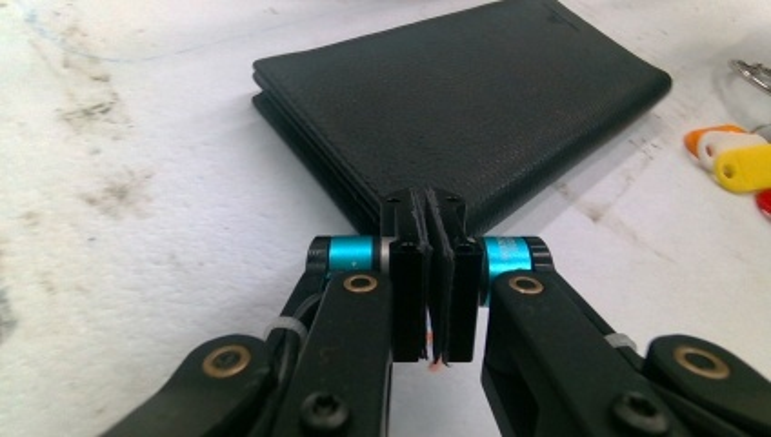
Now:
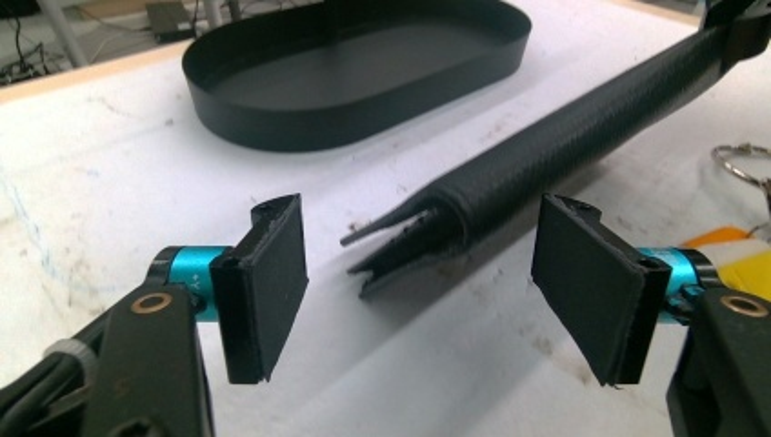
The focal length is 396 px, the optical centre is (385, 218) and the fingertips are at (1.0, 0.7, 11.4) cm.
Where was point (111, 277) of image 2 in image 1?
[113, 49]
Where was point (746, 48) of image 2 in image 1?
out of view
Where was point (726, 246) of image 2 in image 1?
[729, 136]
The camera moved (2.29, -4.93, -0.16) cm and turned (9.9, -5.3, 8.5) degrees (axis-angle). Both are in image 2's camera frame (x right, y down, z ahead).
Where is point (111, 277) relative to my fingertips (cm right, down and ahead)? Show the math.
In image 1: (113, 49)
Lens distortion: small
Corrected for the turn = (113, 49) rotated by (-9.9, 5.3, -8.5) degrees = (160, 166)
Shift in y = 166 - 277 = -111 px
Pixels from centre = 166 - 218 = -52 px
Depth = (focal length * move down - pixels from centre * move ahead) / shift = (396 * (-4.93) - (-52) * (-0.16)) / (-111) = (-1952.28 - 8.32) / (-111) = -1960.6 / (-111) = 17.7 cm
Right of the camera ~ -12.4 cm
Down from the camera ~ 2.7 cm
From the fingertips = (right, down, depth) - fingertips = (-12.4, 2.7, 17.7) - (1.0, 0.7, 11.4) = (-13.4, 2.0, 6.3) cm
Would the fingertips close on that exact spot? no
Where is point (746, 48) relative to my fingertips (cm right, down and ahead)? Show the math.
In image 1: out of view, so can't triangulate
Depth ~ 16.1 cm
Right of the camera ~ 14.8 cm
Down from the camera ~ -7.0 cm
From the fingertips = (right, down, depth) - fingertips = (14.8, -7.0, 16.1) - (1.0, 0.7, 11.4) = (13.8, -7.7, 4.7) cm
Would the fingertips close on that exact spot? no
